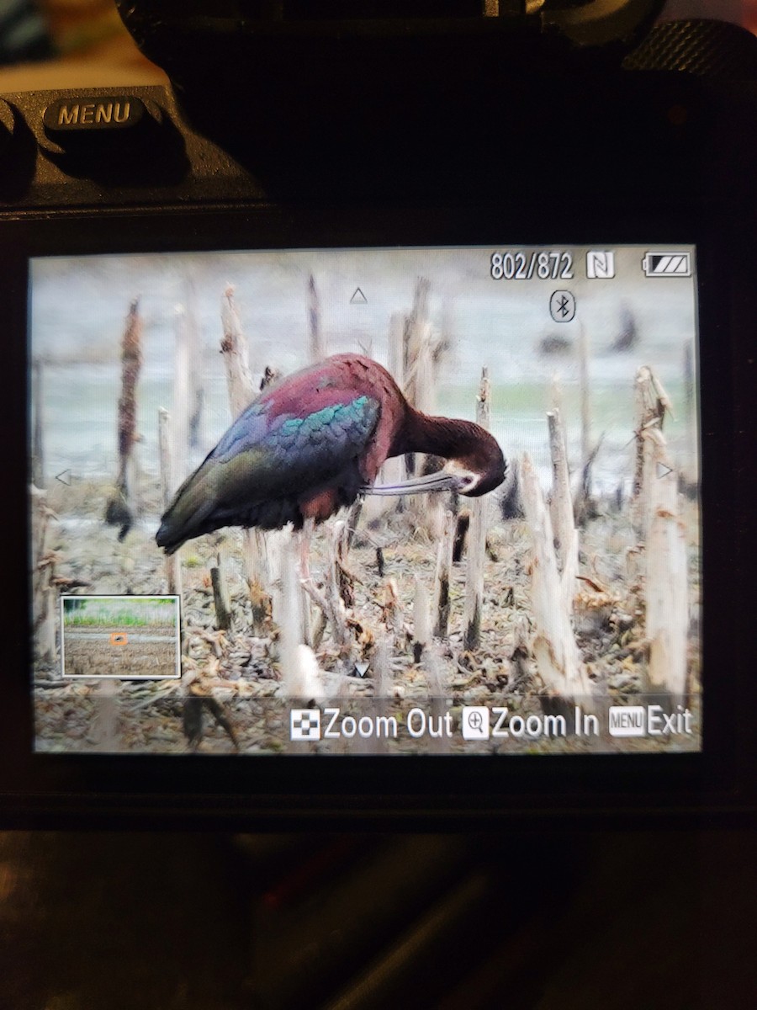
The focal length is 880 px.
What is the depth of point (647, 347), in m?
0.080
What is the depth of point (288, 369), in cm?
8.0
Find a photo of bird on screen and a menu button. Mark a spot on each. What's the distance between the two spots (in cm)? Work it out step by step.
Photo of bird on screen: pixel (367, 499), depth ≈ 8.1 cm
Menu button: pixel (92, 113), depth ≈ 7.8 cm
Gap across the image ≈ 4.2 cm
Depth gap = 8.1 − 7.8 = 0.3 cm
Straight-line distance = √(gap across the image² + depth gap²) = √(4.2² + 0.3²) = 4.2 cm
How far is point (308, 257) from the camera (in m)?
0.080
